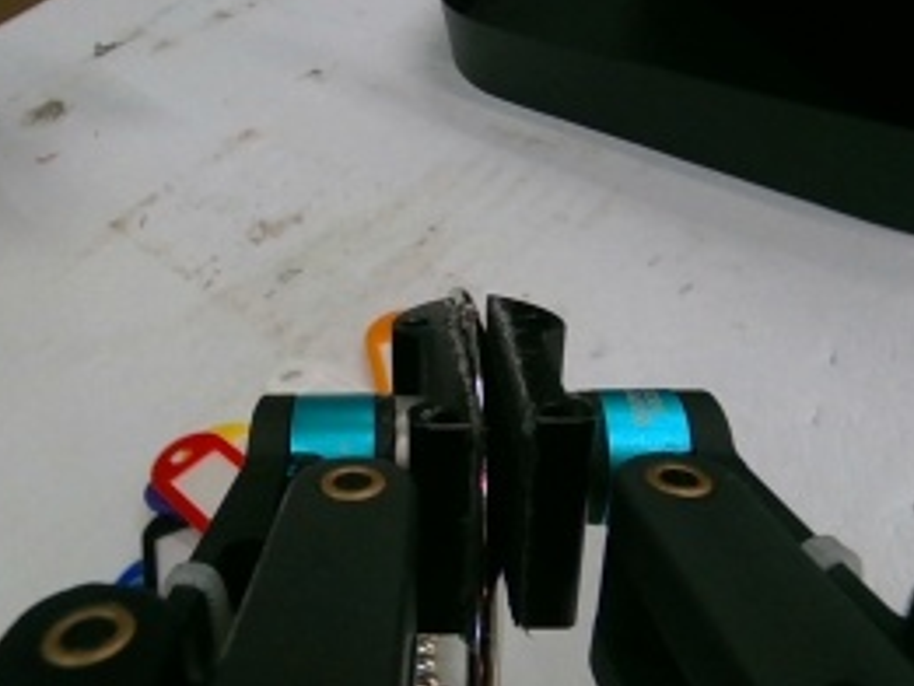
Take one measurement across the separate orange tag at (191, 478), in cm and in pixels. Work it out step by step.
Physical size ≈ 2.2 cm
Opposite edges: (171, 506), (222, 439)
Size in the image = √((222 - 171)² + (506 - 439)²) = 84 px
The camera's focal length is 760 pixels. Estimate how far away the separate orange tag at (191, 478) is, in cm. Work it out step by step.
Depth = focal length × physical size / size in the image = 760 × 2.2 / 84 = 19.9 cm
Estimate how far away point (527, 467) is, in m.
0.09
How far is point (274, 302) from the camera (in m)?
0.25
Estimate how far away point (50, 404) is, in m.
0.25
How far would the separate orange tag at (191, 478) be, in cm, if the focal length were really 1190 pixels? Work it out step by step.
Depth = focal length × physical size / size in the image = 1190 × 2.2 / 84 = 31.2 cm
